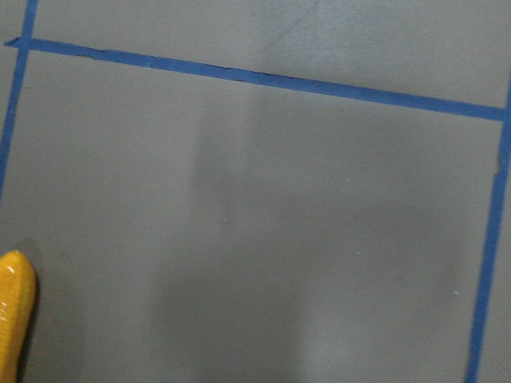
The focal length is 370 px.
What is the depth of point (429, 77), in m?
0.29
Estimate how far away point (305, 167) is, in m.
0.30
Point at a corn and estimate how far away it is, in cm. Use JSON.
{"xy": [17, 271], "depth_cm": 29.9}
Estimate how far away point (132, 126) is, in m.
0.31
